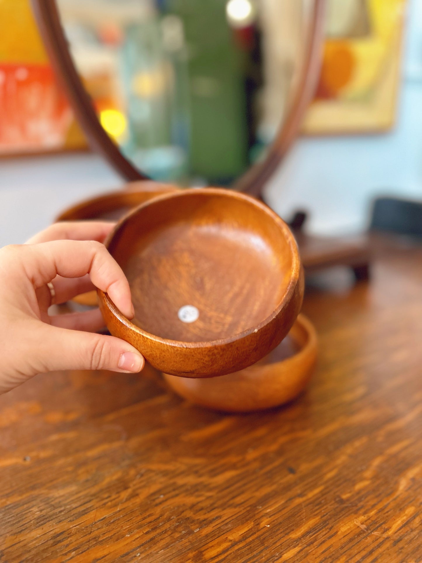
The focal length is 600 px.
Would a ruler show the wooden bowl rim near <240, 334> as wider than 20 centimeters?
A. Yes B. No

B

